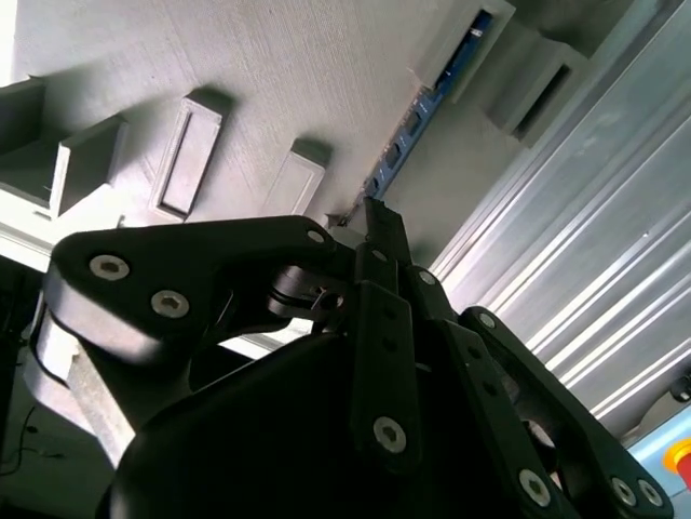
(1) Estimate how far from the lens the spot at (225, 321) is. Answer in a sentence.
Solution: I'd estimate 0.102 metres.
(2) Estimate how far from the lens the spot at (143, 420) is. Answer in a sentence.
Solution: I'd estimate 0.066 metres.
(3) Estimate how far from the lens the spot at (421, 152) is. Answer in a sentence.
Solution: I'd estimate 0.191 metres.
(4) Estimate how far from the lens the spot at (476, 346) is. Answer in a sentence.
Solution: I'd estimate 0.100 metres.
